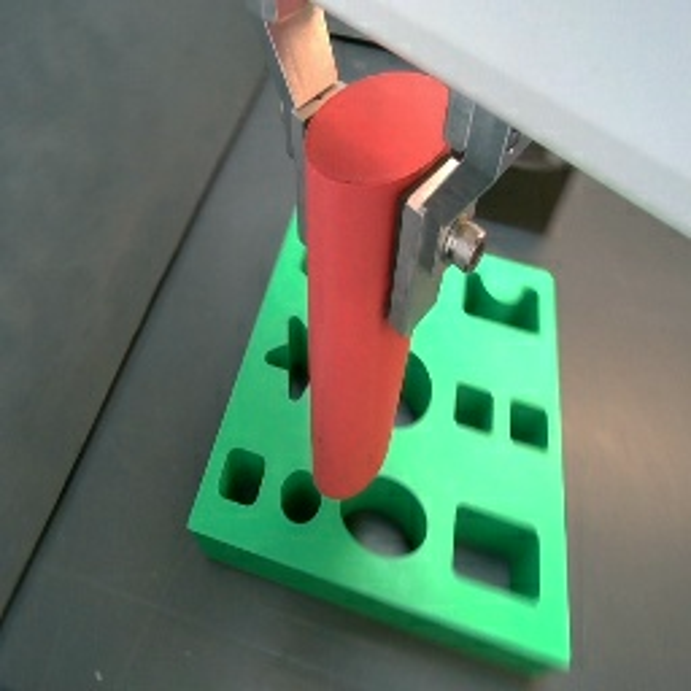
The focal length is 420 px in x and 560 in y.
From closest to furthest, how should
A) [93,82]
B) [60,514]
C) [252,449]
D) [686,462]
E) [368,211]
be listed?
1. [368,211]
2. [252,449]
3. [60,514]
4. [686,462]
5. [93,82]

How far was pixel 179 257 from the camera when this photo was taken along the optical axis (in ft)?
1.390

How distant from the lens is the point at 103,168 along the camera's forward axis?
37.5 centimetres

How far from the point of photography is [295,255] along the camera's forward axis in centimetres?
36.3

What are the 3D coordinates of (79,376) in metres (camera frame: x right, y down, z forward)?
(-0.205, 0.017, 0.333)

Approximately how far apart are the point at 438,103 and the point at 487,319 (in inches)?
10.25

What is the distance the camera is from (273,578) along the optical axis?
286 millimetres

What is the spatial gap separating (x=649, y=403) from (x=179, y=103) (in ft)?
1.681

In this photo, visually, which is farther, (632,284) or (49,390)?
(632,284)

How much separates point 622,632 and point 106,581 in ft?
1.173

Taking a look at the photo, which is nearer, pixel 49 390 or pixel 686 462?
pixel 49 390

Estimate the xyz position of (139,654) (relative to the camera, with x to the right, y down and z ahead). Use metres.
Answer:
(-0.130, 0.150, 0.273)

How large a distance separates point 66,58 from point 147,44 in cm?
9.1

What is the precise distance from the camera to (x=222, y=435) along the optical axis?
0.288 meters

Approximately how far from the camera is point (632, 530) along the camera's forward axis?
319mm

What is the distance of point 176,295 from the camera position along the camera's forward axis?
40.3 cm

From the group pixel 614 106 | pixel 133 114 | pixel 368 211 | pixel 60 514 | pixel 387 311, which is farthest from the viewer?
pixel 133 114

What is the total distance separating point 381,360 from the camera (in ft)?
0.504

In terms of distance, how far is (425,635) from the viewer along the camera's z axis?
277 millimetres

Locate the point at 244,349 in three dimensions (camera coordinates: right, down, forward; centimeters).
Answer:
(-8.3, 0.1, 37.9)

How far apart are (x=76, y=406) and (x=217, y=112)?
1.011 feet

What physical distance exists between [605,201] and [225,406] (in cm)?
45.6

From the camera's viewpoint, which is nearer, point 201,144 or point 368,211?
point 368,211
